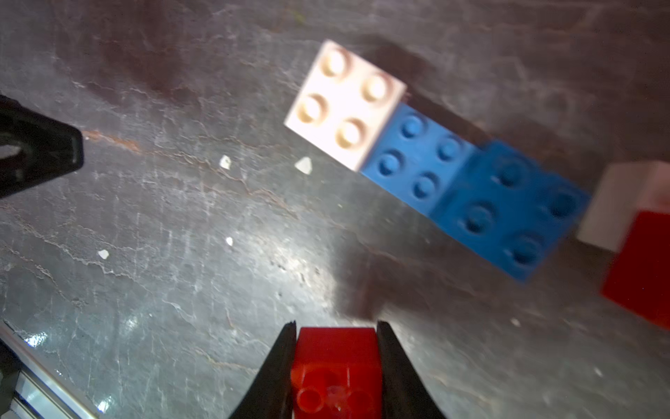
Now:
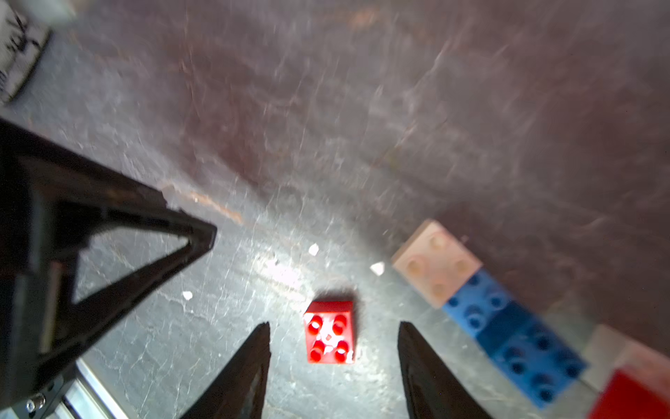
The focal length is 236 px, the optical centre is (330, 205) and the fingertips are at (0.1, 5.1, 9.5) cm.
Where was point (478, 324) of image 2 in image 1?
[429, 192]
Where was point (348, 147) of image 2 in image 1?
[240, 14]
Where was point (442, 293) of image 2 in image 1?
[355, 141]
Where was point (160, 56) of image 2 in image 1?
out of view
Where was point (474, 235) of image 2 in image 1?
[418, 83]
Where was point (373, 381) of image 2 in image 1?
[322, 310]
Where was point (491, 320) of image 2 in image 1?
[449, 183]
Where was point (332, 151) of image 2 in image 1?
[223, 26]
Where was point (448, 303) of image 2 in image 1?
[376, 168]
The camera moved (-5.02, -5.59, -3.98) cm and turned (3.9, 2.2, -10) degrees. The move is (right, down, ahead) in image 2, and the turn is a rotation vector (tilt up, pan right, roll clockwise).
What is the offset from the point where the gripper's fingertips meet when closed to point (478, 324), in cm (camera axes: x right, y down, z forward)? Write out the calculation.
In image 1: (429, 192)
Lens distortion: small, but non-square pixels can throw off triangulation
Depth ≈ 13.7 cm
Right of the camera ≈ 8.6 cm
Down from the camera ≈ 6.5 cm
From the fingertips = (right, down, depth) − fingertips = (8.6, 6.5, 13.7) − (0.1, 5.1, 9.5) = (8.5, 1.4, 4.2) cm
Is that point where the fingertips would close? no
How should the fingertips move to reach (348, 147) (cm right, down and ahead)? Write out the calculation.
In image 1: (240, 14)
Lens distortion: small
Corrected for the turn = (240, 14) rotated by (-3.9, -2.2, 10) degrees = (267, 24)
Disparity in y = 24 − 147 = -123 px
Pixels from centre = 24 − 205 = -181 px
Depth = (focal length × move down − pixels from centre × move ahead) / disparity = (236 × (-5.59) − (-181) × (-3.98)) / (-123) = (-1319.24 − 720.38) / (-123) = -2039.62 / (-123) = 16.6 cm
Right of the camera ≈ 1.3 cm
Down from the camera ≈ -3.8 cm
From the fingertips = (right, down, depth) − fingertips = (1.3, -3.8, 16.6) − (0.1, 5.1, 9.5) = (1.2, -8.9, 7.1) cm
Is that point where the fingertips would close? no
